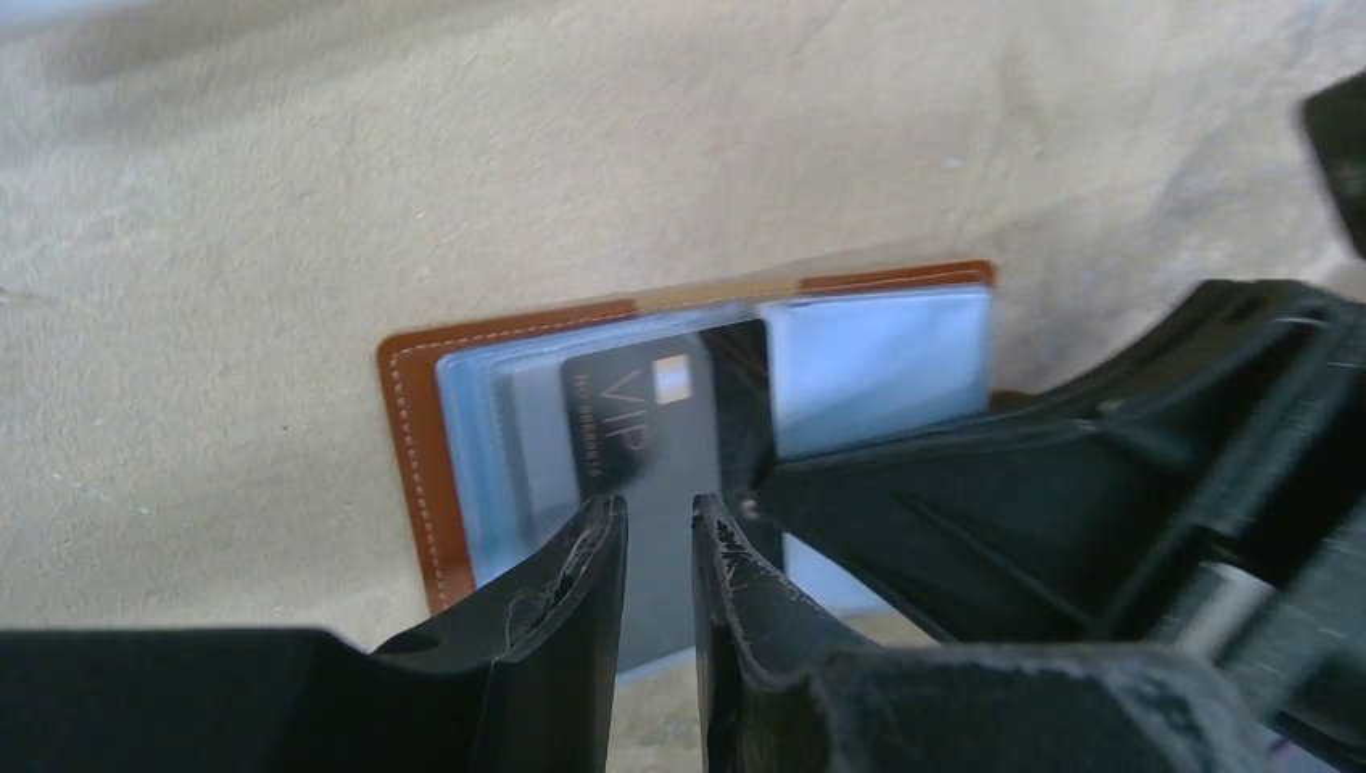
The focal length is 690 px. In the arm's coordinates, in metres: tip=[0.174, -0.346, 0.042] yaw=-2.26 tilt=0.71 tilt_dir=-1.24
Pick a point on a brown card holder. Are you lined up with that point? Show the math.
Brown card holder: pixel (409, 350)
Where the gripper would land if lowered straight down: (620, 473)
Error right in the picture ≈ -0.044 m
Error up in the picture ≈ 0.033 m
Picture right, in the arm's axes = (cos(yaw), sin(yaw)) = (cos(-2.26), sin(-2.26)) = (-0.636, -0.772)
Picture up, in the arm's axes = (-sin(yaw), cos(yaw)) = (0.772, -0.636)
Move = error right * picture right + error up * picture up = -0.044 * (-0.636, -0.772) + 0.033 * (0.772, -0.636) = (0.053, 0.013) m
Goal = tip + move = (0.174, -0.346) + (0.053, 0.013) = (0.227, -0.333) m
Distance to move = sqrt(0.053^2 + 0.013^2) = 0.055 m
Lined up (within 0.02 m)? 0.055 >= 0.02, so no
